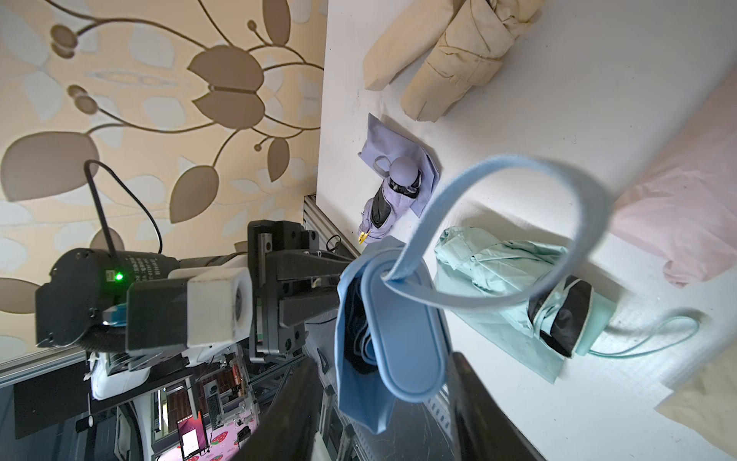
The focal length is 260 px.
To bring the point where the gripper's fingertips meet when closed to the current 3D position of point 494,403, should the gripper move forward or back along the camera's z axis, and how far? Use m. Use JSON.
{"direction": "back", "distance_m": 0.025}

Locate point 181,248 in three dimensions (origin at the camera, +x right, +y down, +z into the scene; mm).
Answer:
(-492, 53, 657)

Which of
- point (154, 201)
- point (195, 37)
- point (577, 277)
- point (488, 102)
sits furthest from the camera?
point (154, 201)

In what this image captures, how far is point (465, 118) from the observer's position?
0.315 m

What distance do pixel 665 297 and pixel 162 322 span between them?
1.156 feet

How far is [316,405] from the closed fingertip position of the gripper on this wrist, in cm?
7.6

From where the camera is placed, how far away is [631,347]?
219 mm

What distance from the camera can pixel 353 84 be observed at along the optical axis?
49.2 centimetres

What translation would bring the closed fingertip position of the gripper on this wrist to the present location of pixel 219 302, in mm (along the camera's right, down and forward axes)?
(-83, -13, 42)

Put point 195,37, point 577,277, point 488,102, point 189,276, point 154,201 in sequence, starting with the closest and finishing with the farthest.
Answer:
point 189,276 → point 577,277 → point 488,102 → point 195,37 → point 154,201

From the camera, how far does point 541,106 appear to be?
25.1cm

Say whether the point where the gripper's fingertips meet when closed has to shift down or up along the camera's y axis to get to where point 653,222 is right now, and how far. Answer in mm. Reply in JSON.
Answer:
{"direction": "up", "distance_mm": 53}

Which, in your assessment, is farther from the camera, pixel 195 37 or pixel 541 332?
pixel 195 37

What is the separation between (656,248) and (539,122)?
13.7 cm

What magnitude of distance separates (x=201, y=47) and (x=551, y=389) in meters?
0.756

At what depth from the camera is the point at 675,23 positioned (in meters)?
0.180

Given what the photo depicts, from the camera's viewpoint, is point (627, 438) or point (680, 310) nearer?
point (680, 310)

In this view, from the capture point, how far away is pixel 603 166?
223mm

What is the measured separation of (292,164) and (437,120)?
48.8cm

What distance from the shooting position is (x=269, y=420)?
0.068 meters

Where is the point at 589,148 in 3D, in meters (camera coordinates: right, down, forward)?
(0.190, -0.064, 0.228)

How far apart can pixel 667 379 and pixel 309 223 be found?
2.323ft

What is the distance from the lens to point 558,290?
234 millimetres

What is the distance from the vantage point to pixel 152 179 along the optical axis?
552 mm

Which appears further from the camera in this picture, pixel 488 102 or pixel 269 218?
pixel 269 218

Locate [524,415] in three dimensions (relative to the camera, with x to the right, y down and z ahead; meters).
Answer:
(0.189, 0.223, 0.324)
